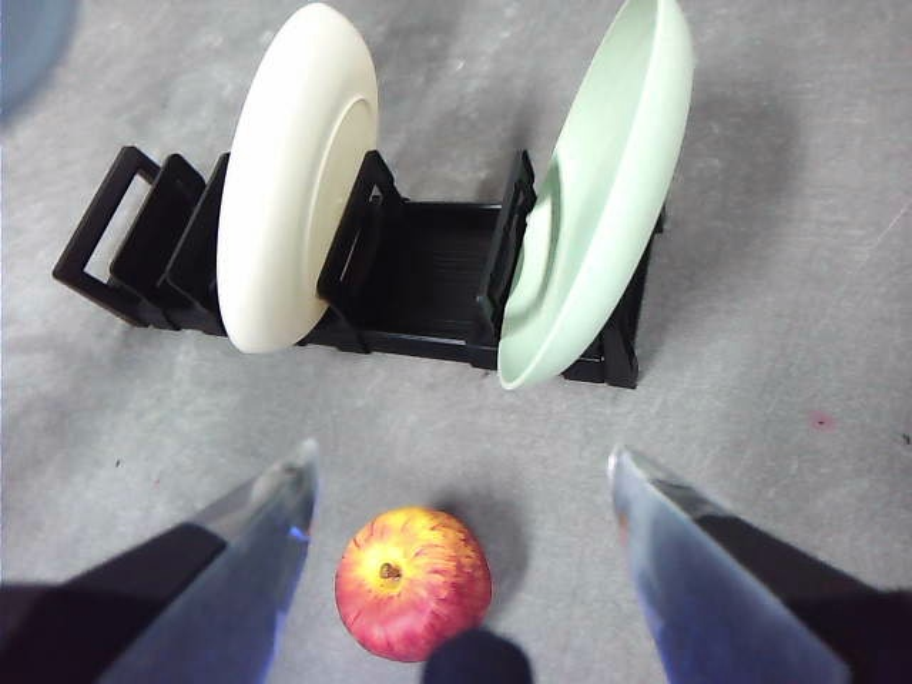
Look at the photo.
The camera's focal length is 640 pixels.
(1) The apple: how wide in cm?
Solution: 7.2 centimeters.
(2) how far apart the apple at (415, 582) and the cream plate at (292, 177)
Give it in cm.
Solution: 19.4 centimeters.
